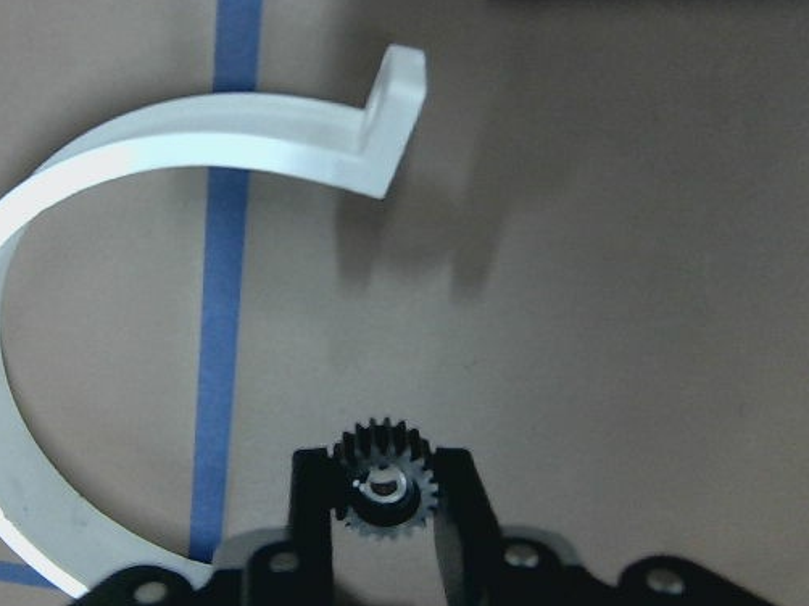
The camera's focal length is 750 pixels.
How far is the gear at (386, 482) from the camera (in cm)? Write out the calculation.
Real size ≈ 2.2 cm
Edges: (383, 421), (389, 535)
Size in the image = √((389 - 383)² + (535 - 421)²) = 114 px
Depth = focal length × real size / size in the image = 750 × 2.2 / 114 = 14.5 cm
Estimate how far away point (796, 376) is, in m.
0.195
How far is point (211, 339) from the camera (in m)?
0.203
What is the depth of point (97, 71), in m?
0.172
